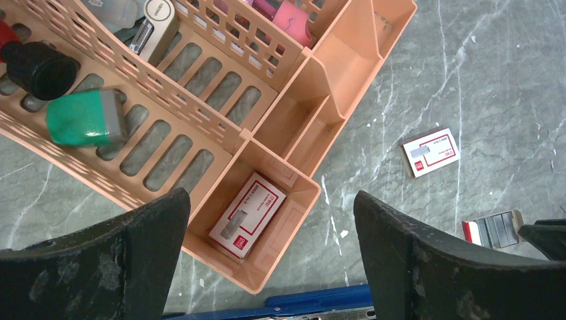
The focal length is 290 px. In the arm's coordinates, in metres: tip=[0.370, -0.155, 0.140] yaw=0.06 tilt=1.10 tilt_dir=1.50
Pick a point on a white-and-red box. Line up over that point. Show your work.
White-and-red box: at (246, 217)
Where the gripper would land: (244, 205)
Error right in the picture ≈ 0.002 m
Error up in the picture ≈ -0.010 m
Picture right, in the arm's axes = (cos(yaw), sin(yaw)) = (cos(0.06), sin(0.06)) = (0.998, 0.060)
Picture up, in the arm's axes = (-sin(yaw), cos(yaw)) = (-0.060, 0.998)
Move = error right · picture right + error up · picture up = 0.002 · (0.998, 0.060) + (-0.010) · (-0.060, 0.998) = (0.003, -0.010) m
New position = tip + move = (0.370, -0.155) + (0.003, -0.010) = (0.373, -0.165) m
Length of the move = √(0.003² + (-0.010)²) = 0.010 m
Lined up to begin with (within 0.02 m)? 0.010 < 0.02, so yes
